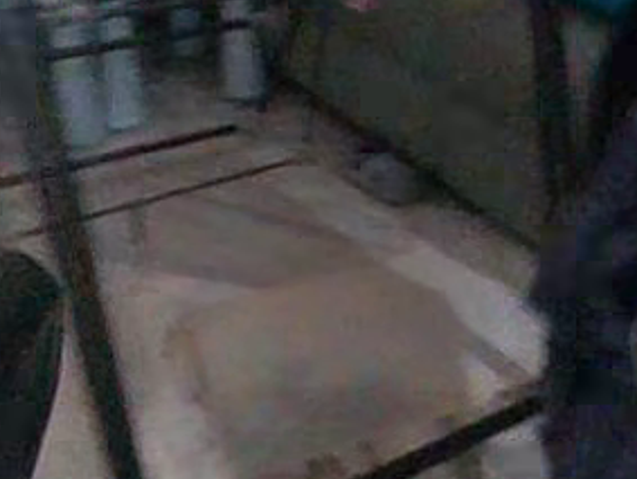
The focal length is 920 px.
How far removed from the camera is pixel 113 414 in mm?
735

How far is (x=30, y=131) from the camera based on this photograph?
680 mm

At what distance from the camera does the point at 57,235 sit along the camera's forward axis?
696 mm

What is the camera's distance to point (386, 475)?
3.013 ft

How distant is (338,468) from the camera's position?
0.975 meters

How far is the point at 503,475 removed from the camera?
98.2 cm

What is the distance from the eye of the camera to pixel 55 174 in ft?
2.243

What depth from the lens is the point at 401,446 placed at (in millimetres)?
1012
